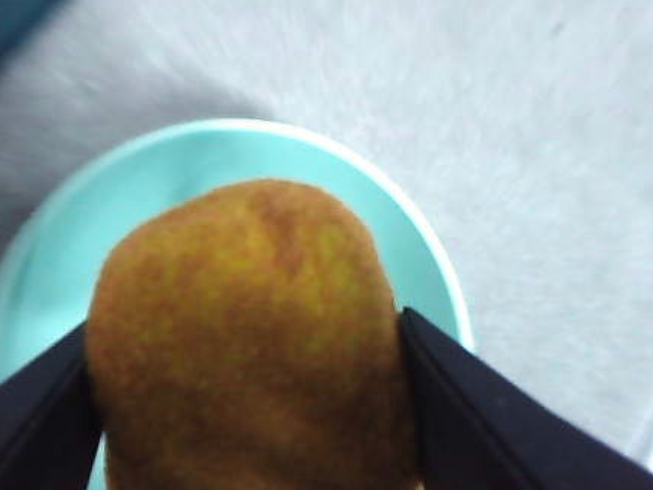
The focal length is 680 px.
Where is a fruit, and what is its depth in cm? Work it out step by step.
Location: (242, 345)
Edges: (95, 390), (398, 342)
Span in the image = √((398 - 95)² + (390 - 342)²) = 307 px
Real span ≈ 4.5 cm
Depth = focal length × real span / span in the image = 680 × 4.5 / 307 = 10.0 cm
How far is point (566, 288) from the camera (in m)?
0.247
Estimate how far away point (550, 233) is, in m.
0.250
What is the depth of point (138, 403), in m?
0.095
